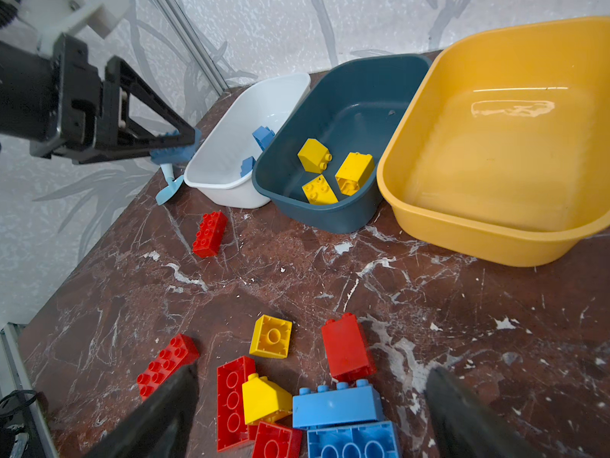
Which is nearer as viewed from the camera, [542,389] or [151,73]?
[542,389]

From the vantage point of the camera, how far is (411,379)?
20.3cm

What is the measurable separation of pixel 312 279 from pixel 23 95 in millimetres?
264

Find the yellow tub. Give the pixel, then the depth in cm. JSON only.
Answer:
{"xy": [512, 108], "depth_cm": 29.5}

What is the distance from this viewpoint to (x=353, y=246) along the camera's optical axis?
29.1 cm

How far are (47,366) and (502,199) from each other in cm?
65.4

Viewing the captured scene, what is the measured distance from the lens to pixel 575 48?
0.252 meters

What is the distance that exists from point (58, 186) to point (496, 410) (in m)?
0.787

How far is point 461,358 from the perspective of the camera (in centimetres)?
19.8

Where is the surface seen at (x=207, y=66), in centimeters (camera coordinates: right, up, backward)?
(-27.6, 43.0, -73.5)

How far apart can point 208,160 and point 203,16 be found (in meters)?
0.436

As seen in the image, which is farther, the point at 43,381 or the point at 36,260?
the point at 36,260

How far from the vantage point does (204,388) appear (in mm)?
274

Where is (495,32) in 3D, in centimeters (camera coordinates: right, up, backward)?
(20.7, 20.0, -27.9)

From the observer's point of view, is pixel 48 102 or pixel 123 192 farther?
pixel 123 192

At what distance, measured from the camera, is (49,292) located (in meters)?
0.574

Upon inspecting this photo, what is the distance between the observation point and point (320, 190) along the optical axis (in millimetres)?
326

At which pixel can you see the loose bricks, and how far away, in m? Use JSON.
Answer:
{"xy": [336, 405], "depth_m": 0.188}

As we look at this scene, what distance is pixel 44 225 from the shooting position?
55.1 centimetres
